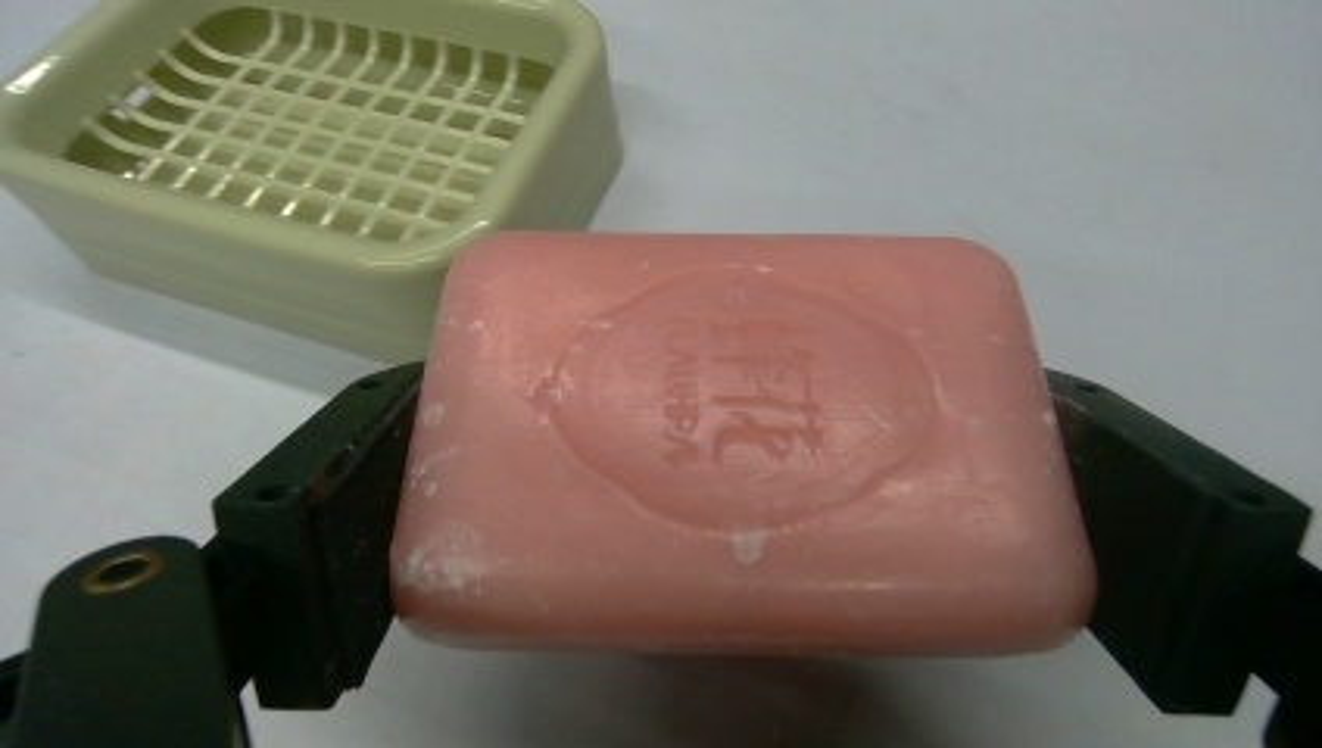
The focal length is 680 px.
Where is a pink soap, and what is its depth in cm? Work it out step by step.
Pixel: (737, 456)
Endpoints: (414, 440), (1062, 447)
Apparent size = sqrt((1062 - 414)^2 + (447 - 440)^2) = 648 px
Physical size: about 7.2 cm
Distance = focal length * physical size / apparent size = 680 * 7.2 / 648 = 7.6 cm
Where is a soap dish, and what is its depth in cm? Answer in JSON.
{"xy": [269, 151], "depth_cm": 15.6}
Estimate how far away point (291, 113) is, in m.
0.164
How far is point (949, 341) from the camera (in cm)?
7.9
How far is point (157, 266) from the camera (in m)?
0.144
